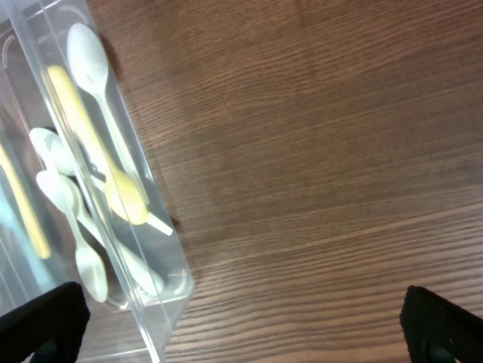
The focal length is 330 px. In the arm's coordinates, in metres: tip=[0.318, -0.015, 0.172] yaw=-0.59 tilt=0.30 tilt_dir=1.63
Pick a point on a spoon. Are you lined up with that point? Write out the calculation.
Spoon: pixel (91, 267)
Where the gripper would land: (285, 181)
Error right in the image ≈ -0.183 m
Error up in the image ≈ -0.090 m
Image right, in the arm's axes = (cos(yaw), sin(yaw)) = (cos(-0.59), sin(-0.59)) = (0.831, -0.556)
Image up, in the arm's axes = (-sin(yaw), cos(yaw)) = (0.556, 0.831)
Move = error right · image right + error up · image up = -0.183 · (0.831, -0.556) + (-0.090) · (0.556, 0.831) = (-0.202, 0.027) m
Target = tip + move = (0.318, -0.015) + (-0.202, 0.027) = (0.116, 0.012) m
Distance to move = √((-0.202)² + 0.027²) = 0.204 m
Lined up (within 0.02 m)? 0.204 ≥ 0.02, so no
